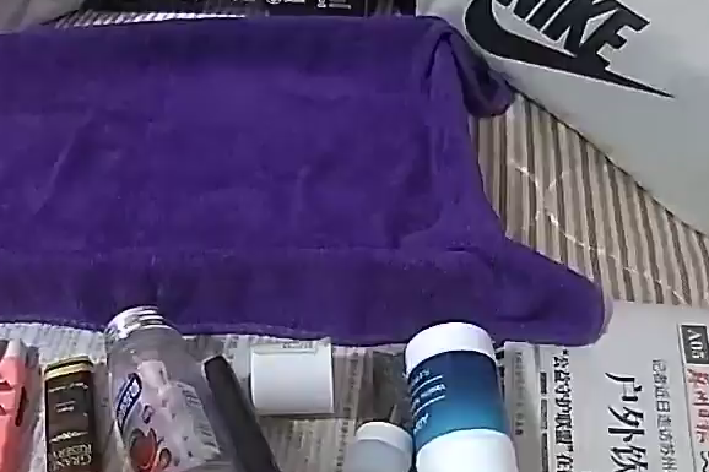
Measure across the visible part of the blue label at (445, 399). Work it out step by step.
Physical span ≈ 3.4 cm
Endpoints: (411, 407), (501, 387)
Span in the image = √((501 − 411)² + (407 − 387)²) = 92 px
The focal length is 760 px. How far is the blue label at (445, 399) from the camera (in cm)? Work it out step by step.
Distance = focal length × physical span ÷ span in the image = 760 × 3.4 ÷ 92 = 28.1 cm
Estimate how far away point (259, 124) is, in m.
0.417
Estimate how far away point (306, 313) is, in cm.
31.8
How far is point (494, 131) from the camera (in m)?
0.428
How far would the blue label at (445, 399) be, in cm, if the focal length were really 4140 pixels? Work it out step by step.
Distance = focal length × physical span ÷ span in the image = 4140 × 3.4 ÷ 92 = 153.0 cm
